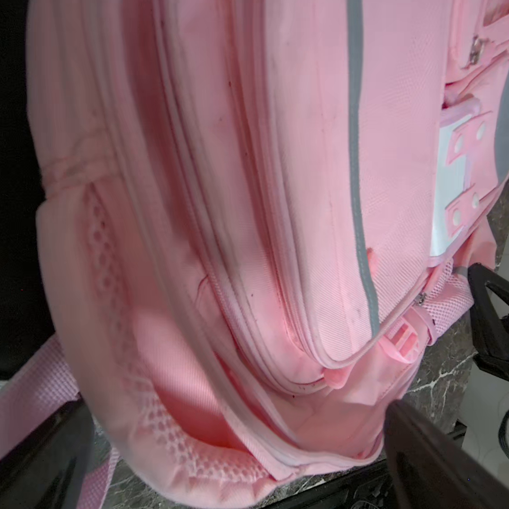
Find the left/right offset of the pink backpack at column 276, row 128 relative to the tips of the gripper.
1.3 centimeters to the right
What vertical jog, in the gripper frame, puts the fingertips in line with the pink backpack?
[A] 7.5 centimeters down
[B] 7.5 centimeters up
[B]
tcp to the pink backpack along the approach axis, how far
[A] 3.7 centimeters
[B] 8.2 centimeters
[A]
